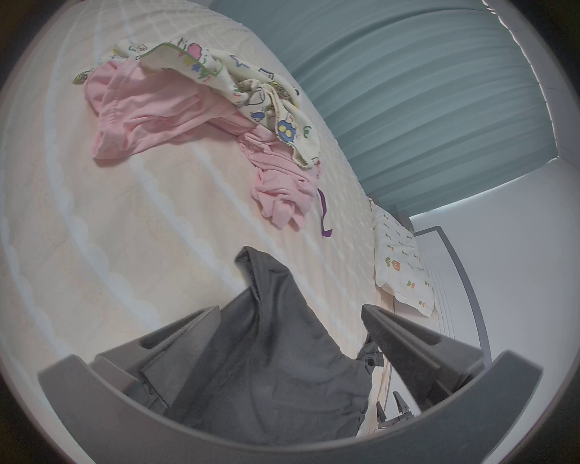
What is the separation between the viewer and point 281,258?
22.4 centimetres

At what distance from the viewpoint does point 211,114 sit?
5.97 inches

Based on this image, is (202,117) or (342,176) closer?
(202,117)

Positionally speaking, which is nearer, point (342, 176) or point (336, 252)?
point (336, 252)

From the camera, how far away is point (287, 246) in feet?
0.790

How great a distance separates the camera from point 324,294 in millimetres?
277

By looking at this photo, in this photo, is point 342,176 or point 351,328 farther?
point 342,176

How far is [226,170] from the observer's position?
19.2cm

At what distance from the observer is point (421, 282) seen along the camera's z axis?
562 millimetres

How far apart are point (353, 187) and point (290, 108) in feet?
2.088

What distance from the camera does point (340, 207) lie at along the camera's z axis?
0.486 meters

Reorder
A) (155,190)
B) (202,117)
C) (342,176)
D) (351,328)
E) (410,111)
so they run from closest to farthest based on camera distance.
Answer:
(155,190) < (202,117) < (351,328) < (342,176) < (410,111)

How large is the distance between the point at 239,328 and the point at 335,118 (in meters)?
1.472

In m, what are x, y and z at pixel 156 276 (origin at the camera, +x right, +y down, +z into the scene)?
(-0.111, 0.037, 0.104)

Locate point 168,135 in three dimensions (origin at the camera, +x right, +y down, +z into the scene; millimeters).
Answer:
(-132, -106, 128)

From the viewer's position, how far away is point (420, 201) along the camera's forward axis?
46.23 inches

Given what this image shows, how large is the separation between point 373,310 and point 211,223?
0.164 metres

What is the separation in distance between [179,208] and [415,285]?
32.34 inches

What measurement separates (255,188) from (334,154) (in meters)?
0.630

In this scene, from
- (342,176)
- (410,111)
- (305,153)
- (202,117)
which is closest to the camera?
(202,117)

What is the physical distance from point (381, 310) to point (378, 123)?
1.430 metres

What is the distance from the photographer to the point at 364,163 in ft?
3.989

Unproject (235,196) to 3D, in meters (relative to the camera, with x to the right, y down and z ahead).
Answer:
(-0.069, -0.046, 0.194)
